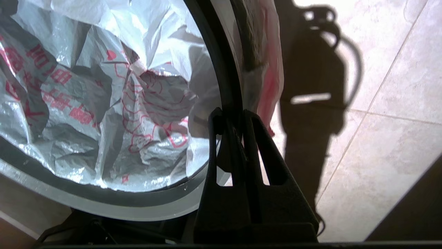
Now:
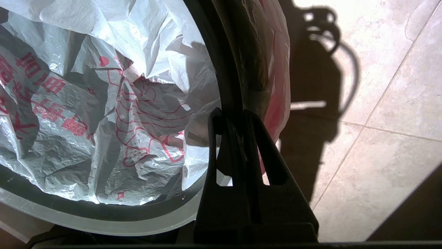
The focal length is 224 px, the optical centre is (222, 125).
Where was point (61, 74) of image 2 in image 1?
[68, 66]
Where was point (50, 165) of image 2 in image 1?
[59, 149]
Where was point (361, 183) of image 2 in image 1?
[366, 171]
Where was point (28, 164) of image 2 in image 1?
[38, 148]
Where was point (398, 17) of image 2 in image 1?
[396, 0]
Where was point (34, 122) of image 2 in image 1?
[43, 111]
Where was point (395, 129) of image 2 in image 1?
[399, 114]
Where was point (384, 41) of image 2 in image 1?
[383, 24]
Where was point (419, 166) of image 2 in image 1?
[424, 152]
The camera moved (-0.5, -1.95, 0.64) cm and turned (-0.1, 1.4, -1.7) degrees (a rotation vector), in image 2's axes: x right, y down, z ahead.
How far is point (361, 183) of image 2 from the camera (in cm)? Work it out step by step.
Match in image 1: (366, 171)
Lens distortion: small
With the camera's turn undone = (366, 171) rotated by (0.1, -1.4, 1.7) degrees = (357, 174)
Disparity in y = 174 - 183 = -9 px, too small to triangulate
Estimated depth ≈ 50.3 cm
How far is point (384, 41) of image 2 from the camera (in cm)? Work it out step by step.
Match in image 1: (383, 24)
Lens distortion: small
With the camera's turn undone = (383, 24) rotated by (0.1, -1.4, 1.7) degrees = (378, 30)
Disparity in y = 30 - 41 = -11 px
Pixels from centre = 30 - 125 = -95 px
Depth = (focal length × move down - pixels from centre × move ahead) / disparity = (224 × (-1.95) - (-95) × 0.64) / (-11) = (-436.8 - (-60.8)) / (-11) = -376 / (-11) = 34.2 cm
